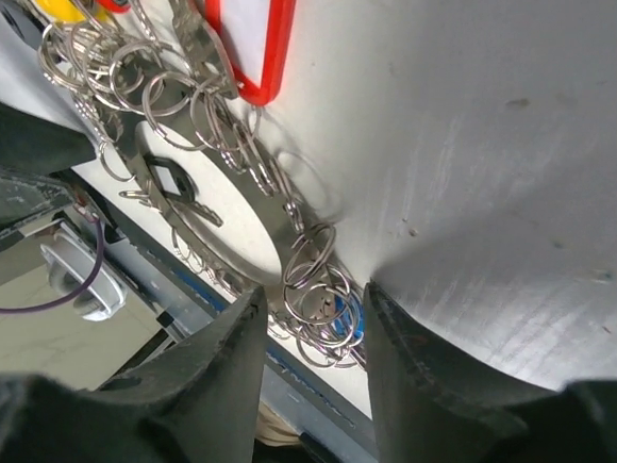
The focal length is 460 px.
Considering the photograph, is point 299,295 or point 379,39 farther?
point 299,295

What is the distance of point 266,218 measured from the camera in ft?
0.478

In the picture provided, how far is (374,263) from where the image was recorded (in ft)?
0.441

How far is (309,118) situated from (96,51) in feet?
0.286

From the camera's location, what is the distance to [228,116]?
0.426ft

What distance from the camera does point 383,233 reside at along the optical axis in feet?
0.392

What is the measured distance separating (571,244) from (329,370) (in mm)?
211

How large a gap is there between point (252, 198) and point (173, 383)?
8.0 cm

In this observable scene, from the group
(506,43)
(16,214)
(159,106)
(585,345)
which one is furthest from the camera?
(16,214)

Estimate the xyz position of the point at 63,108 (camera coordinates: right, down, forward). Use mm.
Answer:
(-149, -75, 279)

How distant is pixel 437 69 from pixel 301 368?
0.951ft

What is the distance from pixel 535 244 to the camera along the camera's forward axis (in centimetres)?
8.5

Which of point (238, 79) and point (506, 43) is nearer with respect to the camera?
point (506, 43)

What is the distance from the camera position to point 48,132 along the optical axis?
0.257 m

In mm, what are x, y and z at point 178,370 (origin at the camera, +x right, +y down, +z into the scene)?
(-23, 24, 79)

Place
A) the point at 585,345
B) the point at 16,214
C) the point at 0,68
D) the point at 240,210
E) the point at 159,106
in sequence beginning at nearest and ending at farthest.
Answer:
the point at 585,345 → the point at 159,106 → the point at 240,210 → the point at 16,214 → the point at 0,68

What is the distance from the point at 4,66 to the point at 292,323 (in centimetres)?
28.7

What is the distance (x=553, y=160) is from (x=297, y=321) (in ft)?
0.397

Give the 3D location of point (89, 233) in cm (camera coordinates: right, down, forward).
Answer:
(-36.8, 0.2, 77.4)

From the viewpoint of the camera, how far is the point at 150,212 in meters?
0.315

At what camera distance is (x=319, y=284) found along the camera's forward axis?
0.505ft

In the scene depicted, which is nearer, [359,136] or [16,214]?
[359,136]

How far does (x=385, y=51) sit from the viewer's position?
0.077 meters
